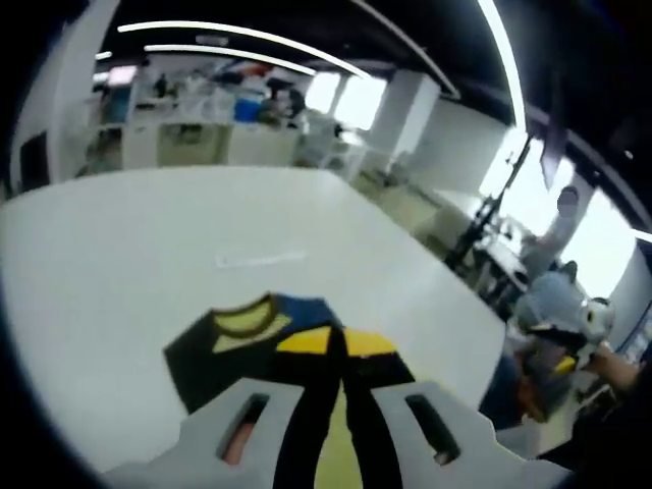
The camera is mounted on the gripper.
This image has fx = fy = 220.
<question>Could you tell me how far apart the spot at (370, 54) and the spot at (483, 283) really are in m?</question>
<answer>5.11 meters.</answer>
<question>Is the spot at (483, 283) further back in the scene than the spot at (482, 88)? Reply YES or NO.</question>
<answer>NO.</answer>
<question>Check whether the distance from the camera to the spot at (313, 143) exceeds 1 meter. Reply YES or NO.</question>
<answer>YES.</answer>
<question>Check which of the spot at (308, 133) and the spot at (370, 54) is farther from the camera.</question>
<answer>The spot at (370, 54).</answer>
